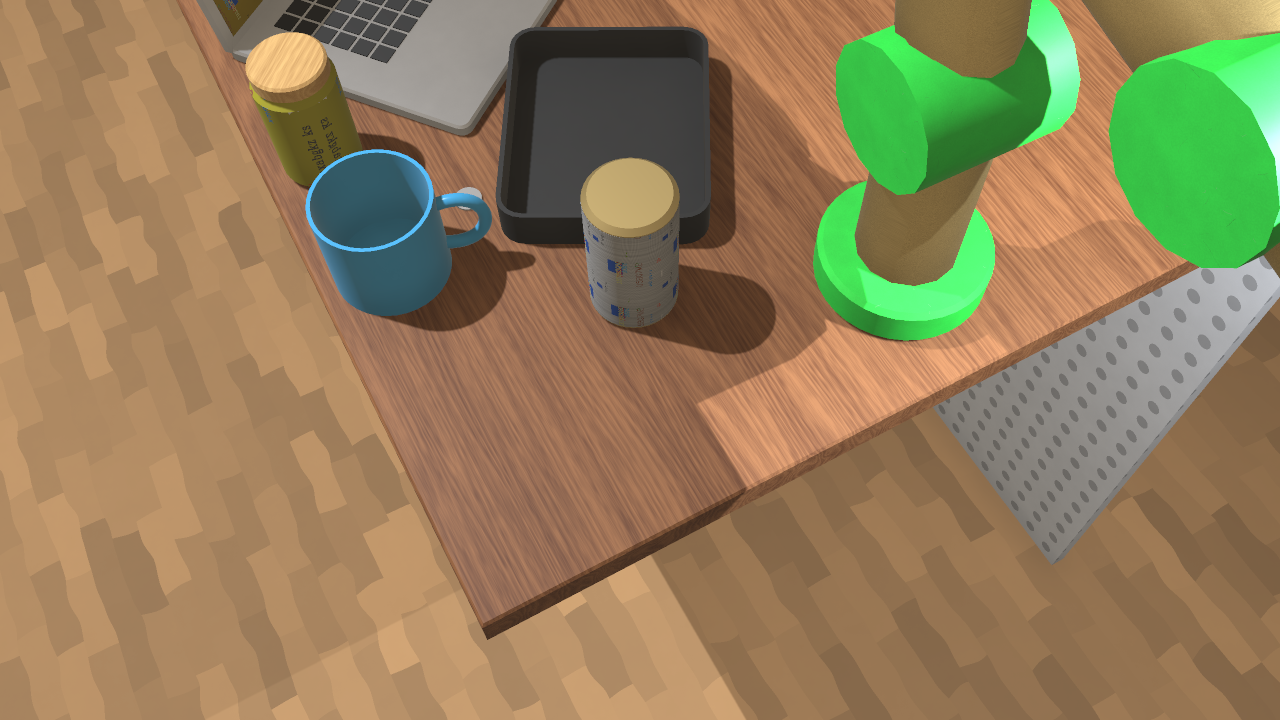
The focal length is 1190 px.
Prompt: the depth at the can at pixel <631, 241> in cm? Leave out the unit.
Response: 77.9

Prompt: depth from camera for pixel <340, 206>
Give it in cm. Leave out the unit.
Response: 88.6

Prompt: the depth at the mug at pixel <379, 216> in cm? Leave out the unit.
Response: 92.1

Prompt: ok so the tray at pixel <599, 120> and pixel <885, 297>, which one is further away from the camera in this shot
Response: tray at pixel <599, 120>

Prompt: For this image, determine the depth of the jar at pixel <301, 104>. Give it in cm. Leave out the unit.
Response: 86.5

Prompt: Find the distance between pixel <299, 162> and the camera. Give it in cm. Leave out the unit.
Response: 91.6

Prompt: How far away from the viewer does pixel <740, 203> sit in cm? Leave out the unit.
Response: 93.3

Prompt: What distance is pixel <227, 157> from the camera at in cm? Leave out the unit.
Response: 208.3

